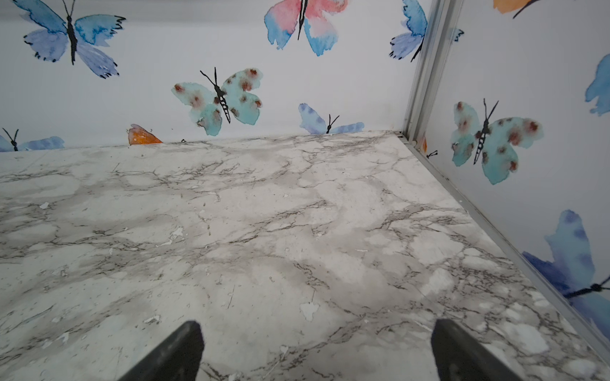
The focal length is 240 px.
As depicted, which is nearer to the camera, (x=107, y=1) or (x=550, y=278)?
(x=550, y=278)

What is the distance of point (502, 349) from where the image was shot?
0.178 meters

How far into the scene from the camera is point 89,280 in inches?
8.78

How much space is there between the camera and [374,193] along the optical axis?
0.325 metres

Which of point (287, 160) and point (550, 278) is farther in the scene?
point (287, 160)

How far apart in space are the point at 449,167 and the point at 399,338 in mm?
323

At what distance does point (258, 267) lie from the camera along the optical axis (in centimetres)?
23.3

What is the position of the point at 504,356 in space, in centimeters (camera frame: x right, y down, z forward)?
(14.9, 11.6, 17.4)

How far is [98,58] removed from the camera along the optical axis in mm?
380

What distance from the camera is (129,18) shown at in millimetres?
361

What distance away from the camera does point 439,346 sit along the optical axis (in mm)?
96

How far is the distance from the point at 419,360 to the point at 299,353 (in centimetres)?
8.8

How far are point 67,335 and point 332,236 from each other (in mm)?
232

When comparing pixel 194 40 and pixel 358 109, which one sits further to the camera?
pixel 358 109

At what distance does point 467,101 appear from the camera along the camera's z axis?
14.66 inches

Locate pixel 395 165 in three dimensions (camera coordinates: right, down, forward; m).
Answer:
(0.143, -0.037, 0.382)

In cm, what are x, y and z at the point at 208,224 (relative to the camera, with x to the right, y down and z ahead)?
(-10.9, 3.6, 27.9)

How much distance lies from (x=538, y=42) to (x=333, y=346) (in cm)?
37.0

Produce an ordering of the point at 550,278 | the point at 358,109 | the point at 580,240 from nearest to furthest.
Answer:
the point at 580,240 < the point at 550,278 < the point at 358,109

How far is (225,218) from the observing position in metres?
0.285

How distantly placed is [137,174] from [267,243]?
236 millimetres

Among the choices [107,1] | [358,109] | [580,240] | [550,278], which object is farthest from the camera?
[358,109]

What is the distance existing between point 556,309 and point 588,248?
0.087 m
